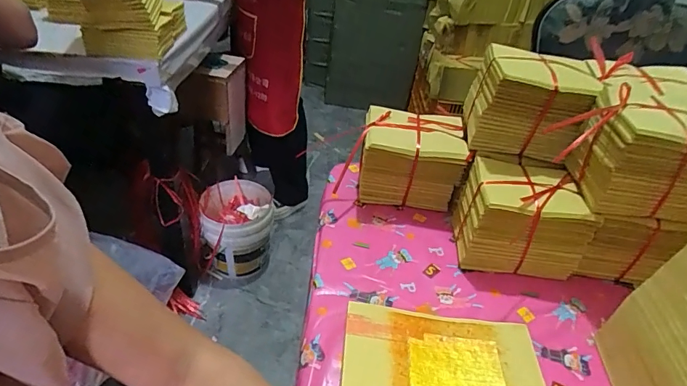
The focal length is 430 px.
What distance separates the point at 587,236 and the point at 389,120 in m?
0.341

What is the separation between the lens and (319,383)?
1.609 ft

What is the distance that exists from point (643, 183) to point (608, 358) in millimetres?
226

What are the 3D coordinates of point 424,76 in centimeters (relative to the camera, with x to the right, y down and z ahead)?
(40.9, -58.8, 216.5)

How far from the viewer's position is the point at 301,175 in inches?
75.63

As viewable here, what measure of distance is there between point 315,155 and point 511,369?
5.971 feet

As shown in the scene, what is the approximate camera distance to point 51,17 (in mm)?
1067

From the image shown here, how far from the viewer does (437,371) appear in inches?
19.27

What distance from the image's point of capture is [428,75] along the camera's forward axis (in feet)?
6.915

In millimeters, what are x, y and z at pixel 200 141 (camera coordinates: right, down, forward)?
(-628, -228, 1886)

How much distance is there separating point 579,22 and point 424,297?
0.908m

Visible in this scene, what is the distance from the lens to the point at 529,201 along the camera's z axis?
0.581 meters

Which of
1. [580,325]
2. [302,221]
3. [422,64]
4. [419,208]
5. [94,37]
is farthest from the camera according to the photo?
[422,64]

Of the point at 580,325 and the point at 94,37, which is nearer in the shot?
the point at 580,325

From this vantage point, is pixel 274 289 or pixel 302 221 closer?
pixel 274 289

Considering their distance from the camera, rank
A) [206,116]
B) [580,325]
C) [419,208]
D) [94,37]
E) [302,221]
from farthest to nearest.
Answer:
[302,221] > [206,116] > [94,37] > [419,208] > [580,325]

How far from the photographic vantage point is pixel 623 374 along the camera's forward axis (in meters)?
0.515

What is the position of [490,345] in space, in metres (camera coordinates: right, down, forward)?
(0.179, 0.186, 0.521)

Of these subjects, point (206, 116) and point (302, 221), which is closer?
point (206, 116)

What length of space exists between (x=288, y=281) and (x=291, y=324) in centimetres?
17.7

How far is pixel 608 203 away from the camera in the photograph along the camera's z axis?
0.564m

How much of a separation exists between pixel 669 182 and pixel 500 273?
24.4 cm

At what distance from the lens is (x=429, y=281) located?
62.9 cm
